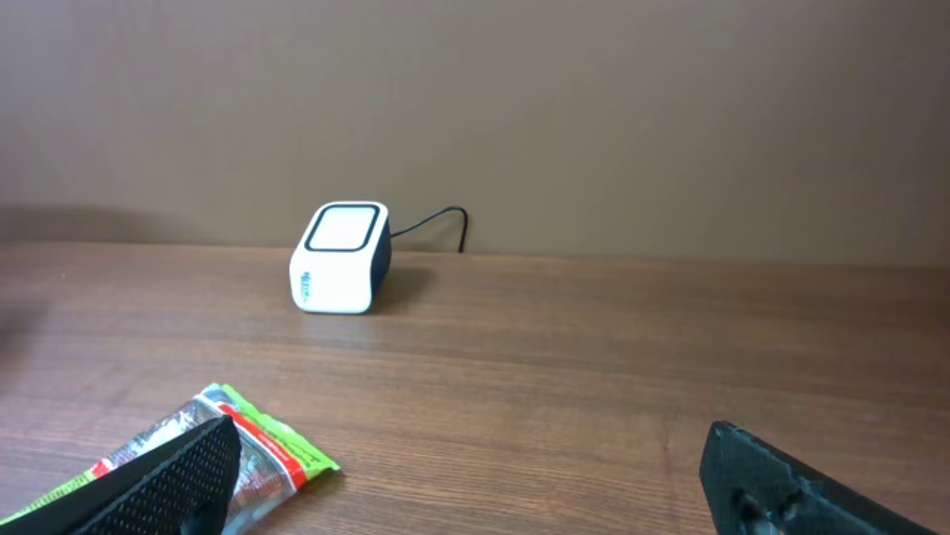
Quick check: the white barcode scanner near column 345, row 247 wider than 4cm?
yes
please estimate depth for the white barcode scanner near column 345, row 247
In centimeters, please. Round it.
51
